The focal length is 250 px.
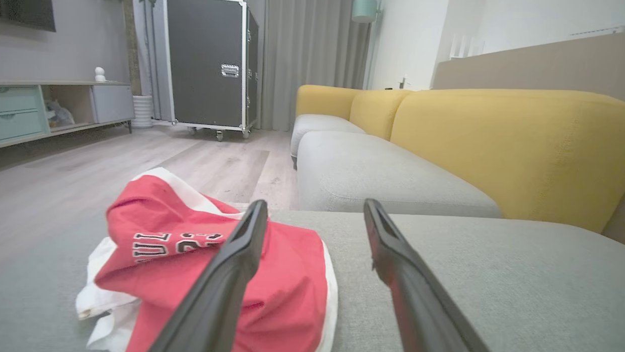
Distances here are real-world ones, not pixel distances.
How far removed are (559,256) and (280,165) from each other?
1.751 metres

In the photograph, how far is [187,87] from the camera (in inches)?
92.77

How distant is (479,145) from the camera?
87.9cm

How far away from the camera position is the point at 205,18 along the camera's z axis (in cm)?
219.7

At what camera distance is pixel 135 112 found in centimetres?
264.4

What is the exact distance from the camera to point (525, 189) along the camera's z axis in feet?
2.262

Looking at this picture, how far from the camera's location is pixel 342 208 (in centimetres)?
64.5

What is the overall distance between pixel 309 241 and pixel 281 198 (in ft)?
3.660

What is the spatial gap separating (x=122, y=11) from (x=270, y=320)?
3.771 metres

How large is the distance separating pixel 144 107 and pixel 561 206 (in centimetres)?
335.4

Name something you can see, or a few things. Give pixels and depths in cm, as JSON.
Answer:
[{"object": "garment", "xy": [173, 276], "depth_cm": 17.6}]

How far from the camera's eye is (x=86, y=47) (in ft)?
7.336

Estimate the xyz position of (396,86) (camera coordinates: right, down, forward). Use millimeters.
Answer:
(815, -870, 2405)

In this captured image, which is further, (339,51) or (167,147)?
(339,51)

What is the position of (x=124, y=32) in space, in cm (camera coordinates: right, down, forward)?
(-211.4, -161.9, 274.3)

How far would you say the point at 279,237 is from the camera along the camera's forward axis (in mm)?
248

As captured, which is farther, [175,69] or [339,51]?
[339,51]

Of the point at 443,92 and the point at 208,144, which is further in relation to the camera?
the point at 208,144
